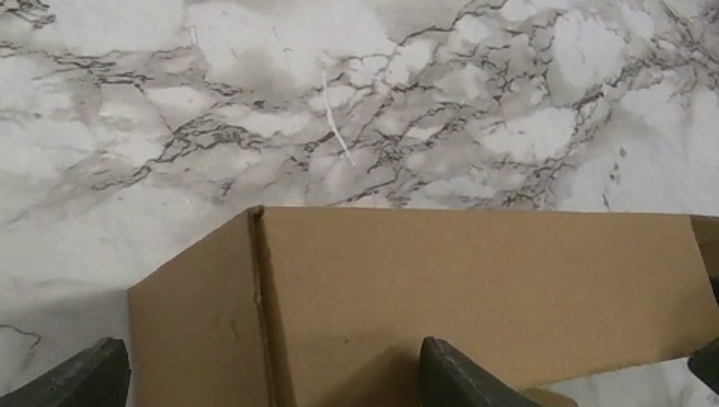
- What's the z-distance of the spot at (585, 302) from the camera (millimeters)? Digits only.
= 190
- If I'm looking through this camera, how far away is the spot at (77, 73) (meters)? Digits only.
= 0.21
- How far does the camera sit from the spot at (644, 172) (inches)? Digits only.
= 16
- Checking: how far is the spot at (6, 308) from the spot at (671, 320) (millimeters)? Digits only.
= 206
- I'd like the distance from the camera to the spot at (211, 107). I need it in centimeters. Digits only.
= 24
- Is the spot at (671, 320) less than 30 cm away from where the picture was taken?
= yes
